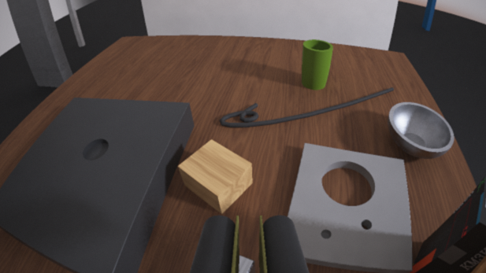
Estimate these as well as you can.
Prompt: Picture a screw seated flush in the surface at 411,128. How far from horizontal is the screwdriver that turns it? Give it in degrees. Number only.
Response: 57

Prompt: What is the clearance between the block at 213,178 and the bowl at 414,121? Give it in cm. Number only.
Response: 16

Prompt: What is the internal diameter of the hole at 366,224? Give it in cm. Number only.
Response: 1

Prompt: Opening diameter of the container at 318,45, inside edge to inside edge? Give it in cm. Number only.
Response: 3

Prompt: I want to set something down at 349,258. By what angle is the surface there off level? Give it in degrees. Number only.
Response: 0

